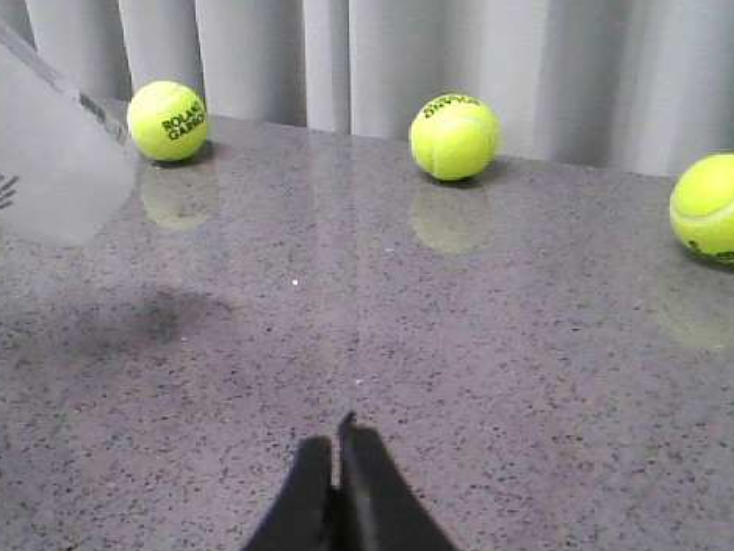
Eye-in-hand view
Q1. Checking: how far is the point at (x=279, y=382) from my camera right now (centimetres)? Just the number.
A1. 39.9

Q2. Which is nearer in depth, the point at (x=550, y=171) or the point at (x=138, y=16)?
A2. point at (x=550, y=171)

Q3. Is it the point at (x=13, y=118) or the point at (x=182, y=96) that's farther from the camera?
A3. point at (x=182, y=96)

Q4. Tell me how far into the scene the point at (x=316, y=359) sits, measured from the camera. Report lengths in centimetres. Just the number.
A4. 41.7

